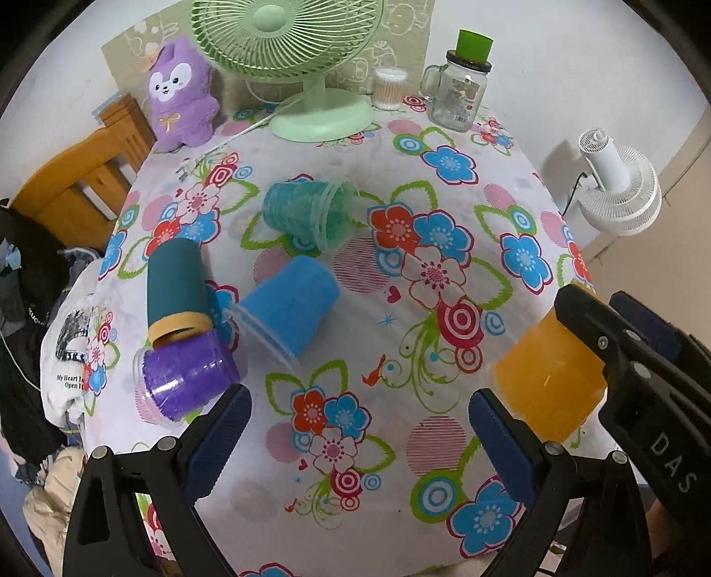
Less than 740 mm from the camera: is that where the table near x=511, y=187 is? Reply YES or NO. YES
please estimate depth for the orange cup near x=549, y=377 around 110 mm
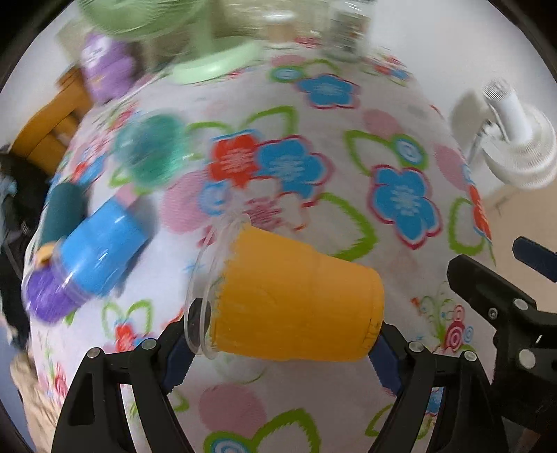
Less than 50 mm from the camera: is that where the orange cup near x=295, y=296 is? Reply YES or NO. NO
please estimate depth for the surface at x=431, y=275 around 151 mm
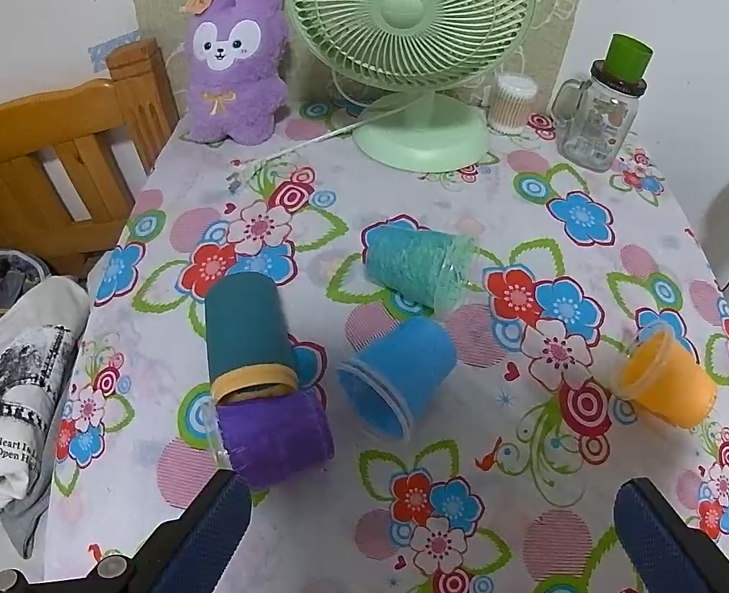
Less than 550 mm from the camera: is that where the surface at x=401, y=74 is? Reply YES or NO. YES
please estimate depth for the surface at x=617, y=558 around 256 mm
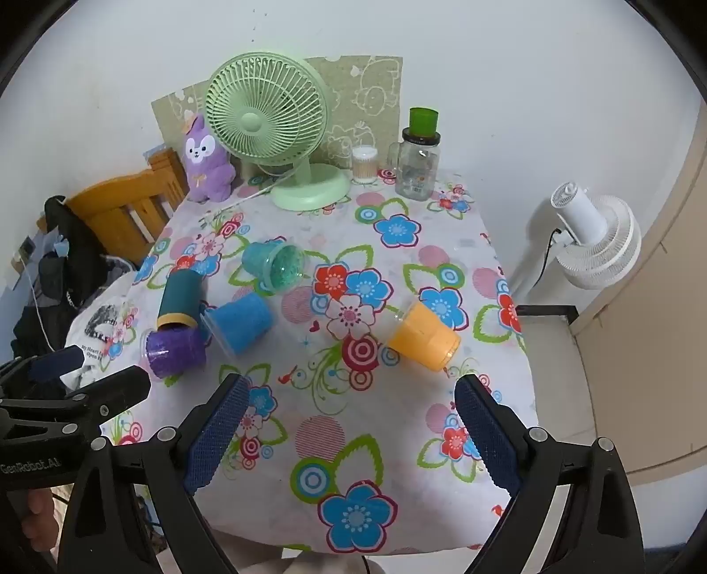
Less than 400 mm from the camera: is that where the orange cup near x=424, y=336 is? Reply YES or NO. YES
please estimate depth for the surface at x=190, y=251 around 475 mm
